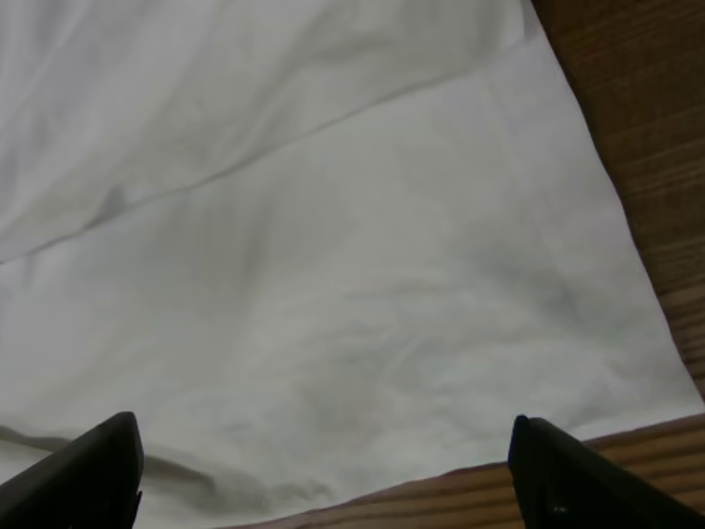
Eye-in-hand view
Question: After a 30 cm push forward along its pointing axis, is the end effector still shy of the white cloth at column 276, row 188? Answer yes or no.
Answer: no

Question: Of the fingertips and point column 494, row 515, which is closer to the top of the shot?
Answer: the fingertips

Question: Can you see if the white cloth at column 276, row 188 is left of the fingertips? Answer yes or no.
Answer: yes

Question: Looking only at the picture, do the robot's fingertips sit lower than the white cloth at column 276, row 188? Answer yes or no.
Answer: yes

